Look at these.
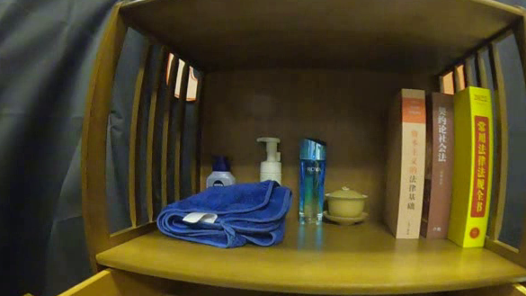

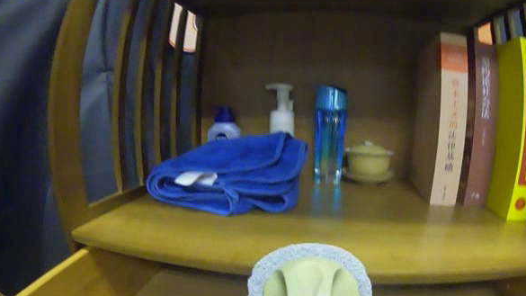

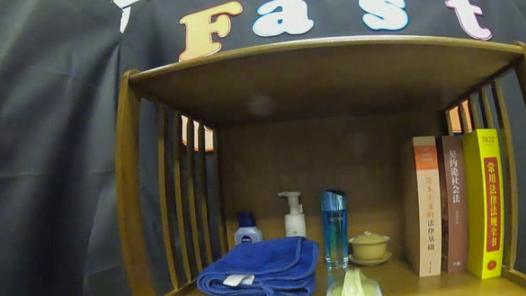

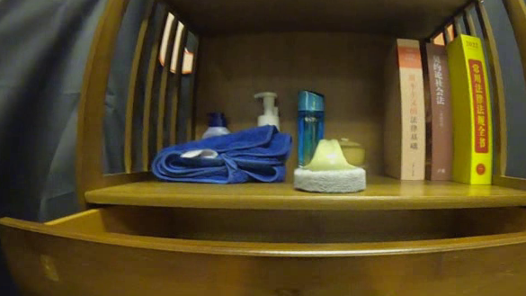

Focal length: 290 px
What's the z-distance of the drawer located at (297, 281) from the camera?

13.0 centimeters

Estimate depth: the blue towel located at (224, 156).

38.3 centimeters

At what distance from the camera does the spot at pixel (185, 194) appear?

29.9 centimeters

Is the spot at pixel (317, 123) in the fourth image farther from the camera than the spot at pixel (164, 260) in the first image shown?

yep

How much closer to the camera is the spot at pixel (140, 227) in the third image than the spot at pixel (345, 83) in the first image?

26.8 centimeters

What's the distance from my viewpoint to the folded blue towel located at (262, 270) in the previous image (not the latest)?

42.2 centimeters

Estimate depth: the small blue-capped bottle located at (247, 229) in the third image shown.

63.1 centimeters

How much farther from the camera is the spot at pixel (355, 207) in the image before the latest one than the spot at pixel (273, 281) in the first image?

35.7 centimeters

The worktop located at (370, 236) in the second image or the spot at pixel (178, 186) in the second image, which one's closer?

the worktop located at (370, 236) in the second image

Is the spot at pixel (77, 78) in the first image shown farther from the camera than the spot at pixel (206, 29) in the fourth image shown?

yep

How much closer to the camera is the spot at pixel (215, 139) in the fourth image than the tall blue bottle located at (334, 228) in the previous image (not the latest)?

12.6 centimeters

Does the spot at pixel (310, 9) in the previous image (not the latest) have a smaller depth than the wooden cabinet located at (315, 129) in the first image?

nope

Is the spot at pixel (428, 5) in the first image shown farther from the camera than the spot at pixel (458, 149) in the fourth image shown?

nope

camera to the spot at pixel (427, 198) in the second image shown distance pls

36.7 centimeters

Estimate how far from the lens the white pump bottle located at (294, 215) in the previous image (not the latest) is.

62.0 centimeters

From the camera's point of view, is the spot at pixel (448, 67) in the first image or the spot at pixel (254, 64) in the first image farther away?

the spot at pixel (254, 64) in the first image

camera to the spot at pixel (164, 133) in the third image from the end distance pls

47.0 centimeters

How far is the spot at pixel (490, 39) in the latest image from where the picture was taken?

34.0 centimeters

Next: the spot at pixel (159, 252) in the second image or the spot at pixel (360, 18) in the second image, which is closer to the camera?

the spot at pixel (159, 252) in the second image

